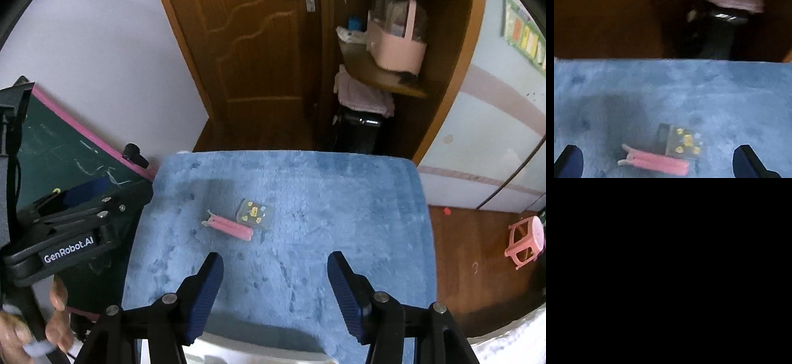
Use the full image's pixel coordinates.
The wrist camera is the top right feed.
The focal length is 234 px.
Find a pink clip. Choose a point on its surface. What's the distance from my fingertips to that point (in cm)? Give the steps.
Where the fingertips would meet: pixel (655, 147), depth ≈ 13.1 cm
Pink clip: pixel (655, 164), depth ≈ 32.7 cm
Ahead = object depth - fingertip depth = 32.7 - 13.1 = 19.6 cm
Right of the fingertips ≈ 0.0 cm
Down from the fingertips ≈ 7.8 cm
Distance = √(ahead² + right² + down²) = √(19.6² + 0.0² + 7.8²) = 21.1 cm
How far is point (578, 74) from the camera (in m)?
0.406
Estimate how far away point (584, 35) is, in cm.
129.2
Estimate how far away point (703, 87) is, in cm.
41.9
